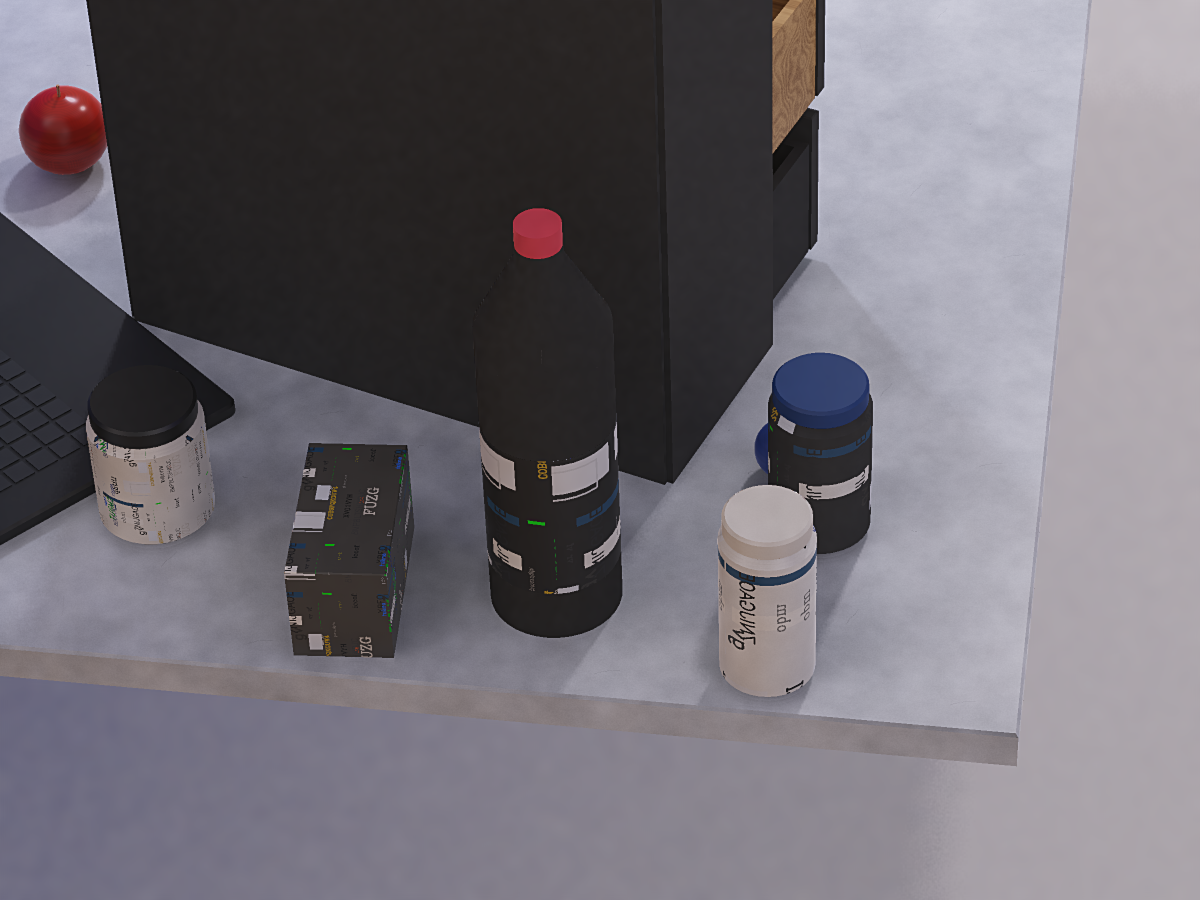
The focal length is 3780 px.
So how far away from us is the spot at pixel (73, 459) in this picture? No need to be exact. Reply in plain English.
It's 2.6 m away.

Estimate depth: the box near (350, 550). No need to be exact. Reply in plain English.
2.4 m, roughly.

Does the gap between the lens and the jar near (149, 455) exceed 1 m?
Yes.

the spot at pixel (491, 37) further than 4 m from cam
No.

